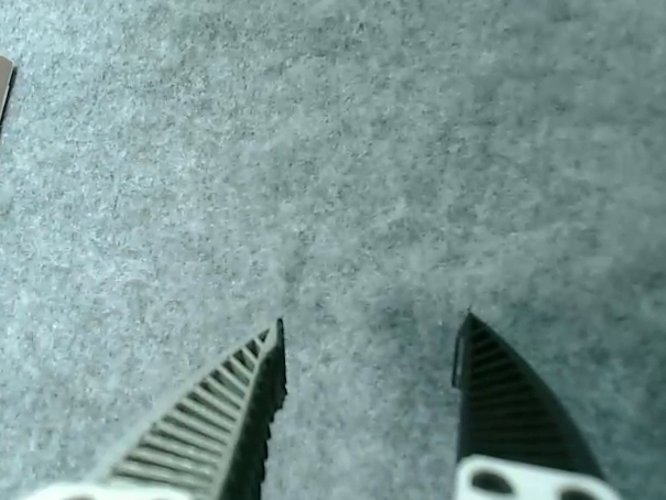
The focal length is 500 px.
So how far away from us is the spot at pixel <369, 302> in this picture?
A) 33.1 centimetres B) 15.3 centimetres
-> B
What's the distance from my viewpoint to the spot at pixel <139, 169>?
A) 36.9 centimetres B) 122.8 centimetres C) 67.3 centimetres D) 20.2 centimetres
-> D
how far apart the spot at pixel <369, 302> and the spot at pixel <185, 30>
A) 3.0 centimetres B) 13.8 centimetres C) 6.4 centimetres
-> B
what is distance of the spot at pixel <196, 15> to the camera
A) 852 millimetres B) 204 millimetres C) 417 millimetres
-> B
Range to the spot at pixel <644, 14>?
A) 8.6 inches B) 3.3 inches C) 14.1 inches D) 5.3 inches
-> D
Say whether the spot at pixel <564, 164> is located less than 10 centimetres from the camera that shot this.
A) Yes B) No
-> B
